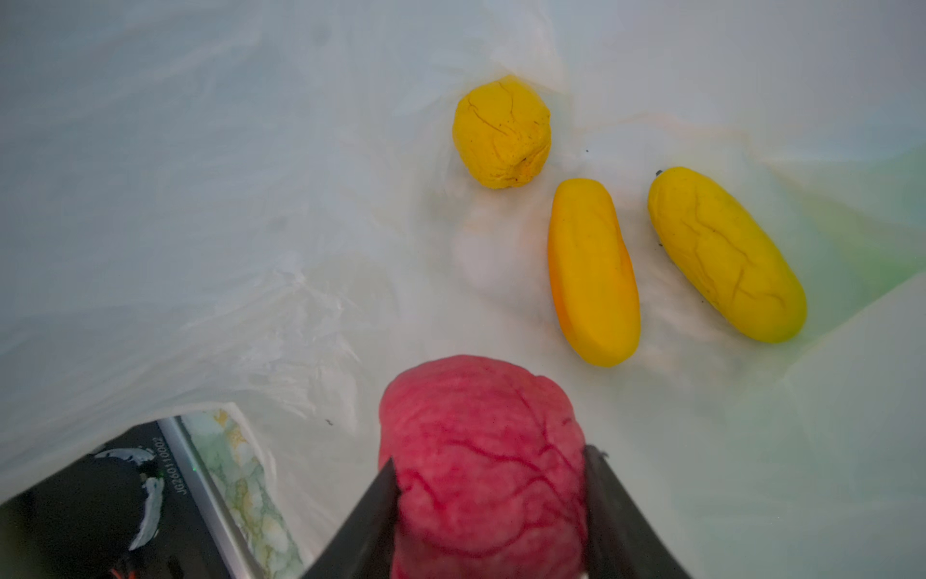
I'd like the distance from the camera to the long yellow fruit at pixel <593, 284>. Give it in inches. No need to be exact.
8 in
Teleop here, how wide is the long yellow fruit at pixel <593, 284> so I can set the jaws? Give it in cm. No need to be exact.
5 cm
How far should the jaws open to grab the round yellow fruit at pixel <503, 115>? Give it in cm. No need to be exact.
7 cm
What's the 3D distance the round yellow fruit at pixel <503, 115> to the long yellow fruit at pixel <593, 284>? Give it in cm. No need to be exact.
12 cm
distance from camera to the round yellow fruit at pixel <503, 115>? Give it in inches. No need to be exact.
9 in
